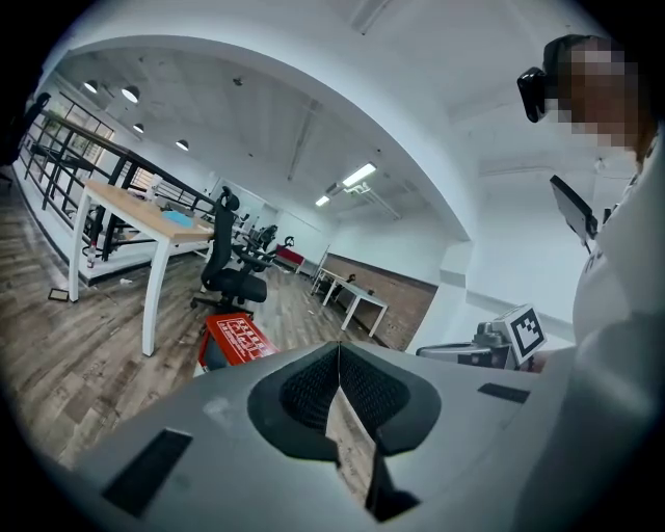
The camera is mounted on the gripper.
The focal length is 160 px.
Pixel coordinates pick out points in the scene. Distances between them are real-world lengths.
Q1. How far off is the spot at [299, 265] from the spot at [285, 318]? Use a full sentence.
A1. The Euclidean distance from the spot at [285, 318] to the spot at [299, 265] measures 4.08 metres.

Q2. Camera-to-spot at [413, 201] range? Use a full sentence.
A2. The range from the camera to the spot at [413, 201] is 3.31 metres.

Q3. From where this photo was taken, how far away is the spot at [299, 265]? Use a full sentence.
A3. The spot at [299, 265] sits 6.05 metres from the camera.

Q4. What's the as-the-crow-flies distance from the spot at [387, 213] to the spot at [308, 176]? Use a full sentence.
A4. As the crow flies, the spot at [387, 213] to the spot at [308, 176] is 3.26 metres.

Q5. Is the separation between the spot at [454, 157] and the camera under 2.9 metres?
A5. Yep

